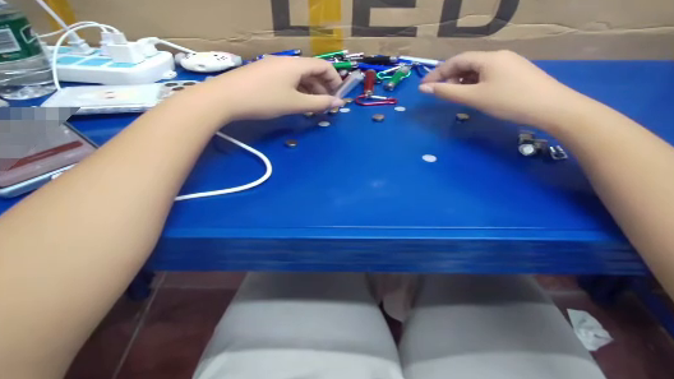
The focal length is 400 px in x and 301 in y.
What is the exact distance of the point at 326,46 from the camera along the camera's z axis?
52.5 cm

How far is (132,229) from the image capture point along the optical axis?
0.240m

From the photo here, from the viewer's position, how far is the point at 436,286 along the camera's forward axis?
595 mm

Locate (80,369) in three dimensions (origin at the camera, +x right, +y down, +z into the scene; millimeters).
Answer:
(-553, 488, 1017)

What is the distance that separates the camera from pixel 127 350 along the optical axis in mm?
1057

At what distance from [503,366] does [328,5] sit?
55.1cm

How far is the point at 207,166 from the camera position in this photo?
357 mm

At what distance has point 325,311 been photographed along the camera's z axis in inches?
20.19

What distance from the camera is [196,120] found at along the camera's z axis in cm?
26.6

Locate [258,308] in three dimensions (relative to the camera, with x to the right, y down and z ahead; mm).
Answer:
(-88, 164, 507)

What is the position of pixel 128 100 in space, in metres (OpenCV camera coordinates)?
(-0.219, -0.122, 0.396)

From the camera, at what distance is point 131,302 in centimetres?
112.3

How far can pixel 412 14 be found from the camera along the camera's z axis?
48.8 centimetres
